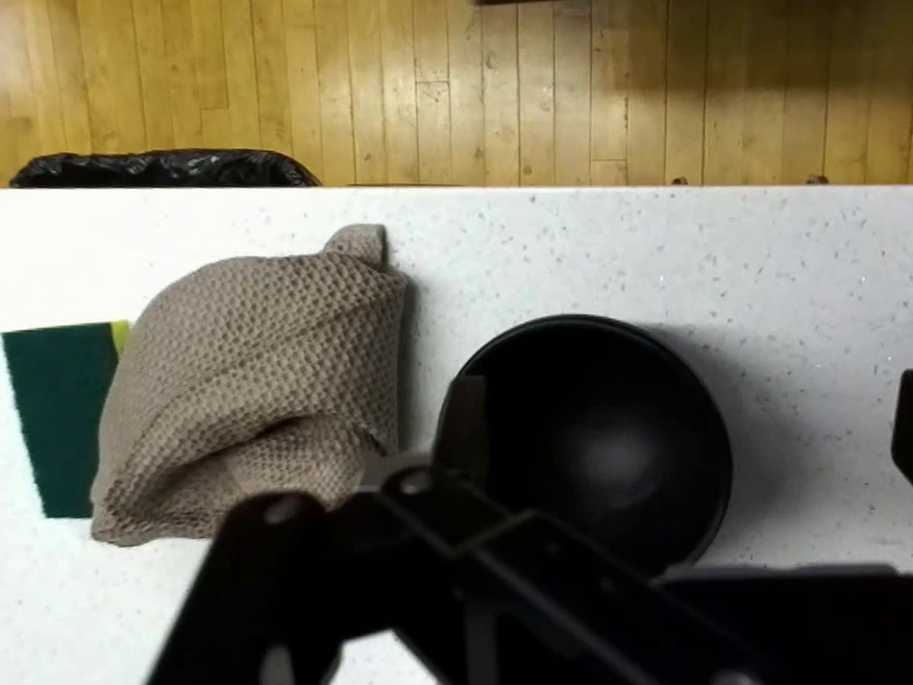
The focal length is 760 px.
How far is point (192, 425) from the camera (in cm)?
34.0
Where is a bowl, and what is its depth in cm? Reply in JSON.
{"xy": [610, 442], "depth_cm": 36.0}
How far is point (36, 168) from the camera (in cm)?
87.1
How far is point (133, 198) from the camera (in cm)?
40.4
